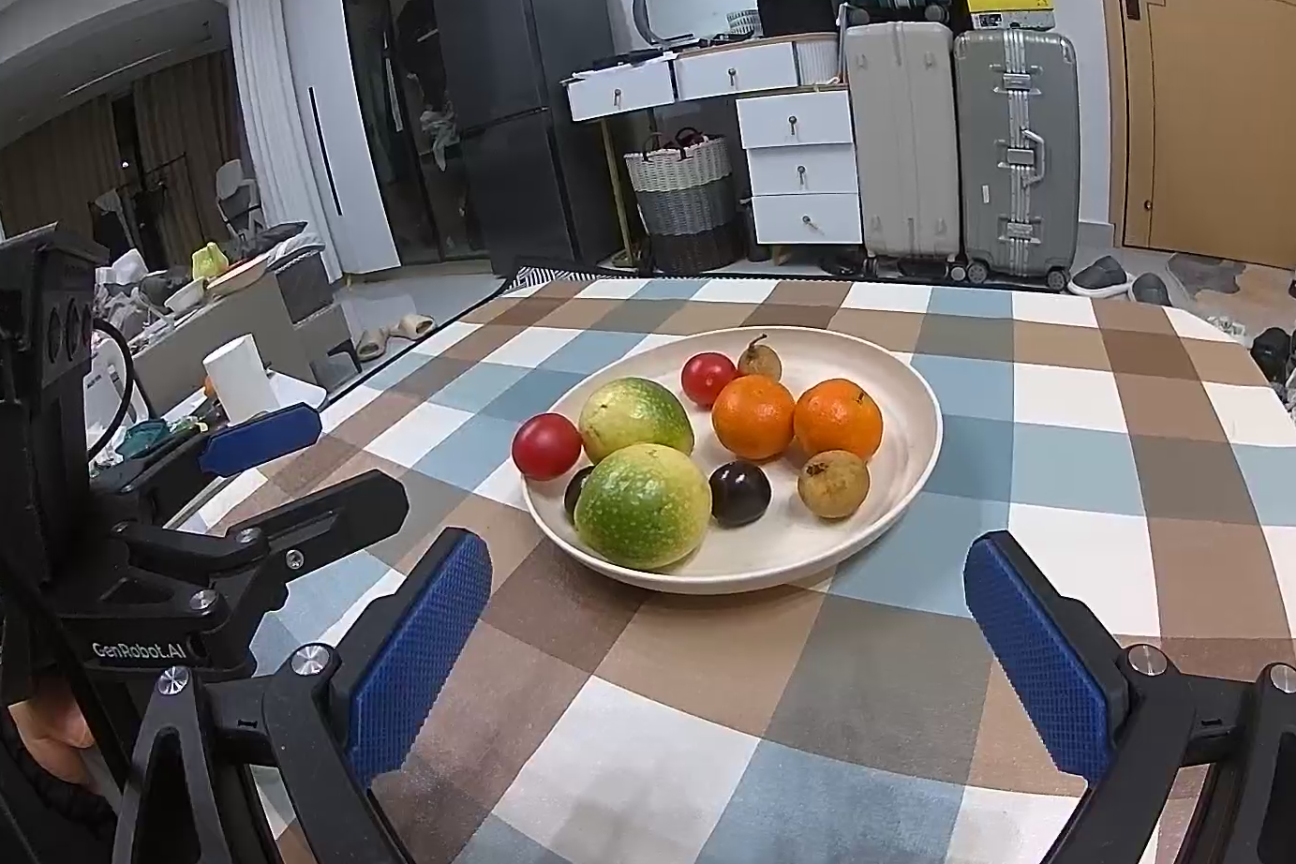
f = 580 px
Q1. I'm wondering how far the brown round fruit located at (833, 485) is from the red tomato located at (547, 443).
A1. 12.3 cm

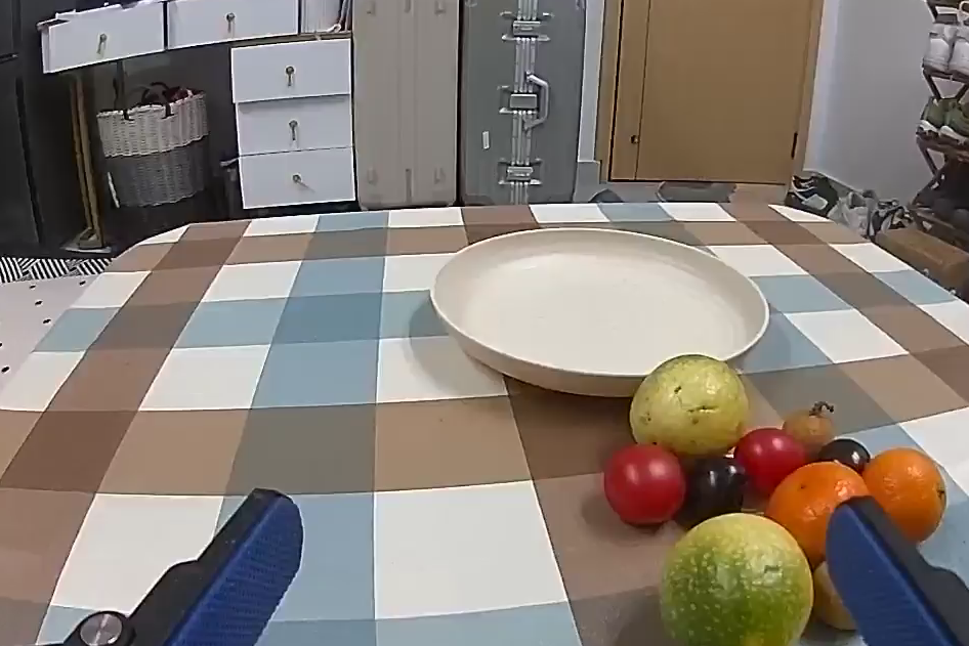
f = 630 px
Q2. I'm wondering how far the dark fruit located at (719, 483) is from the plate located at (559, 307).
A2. 18.9 cm

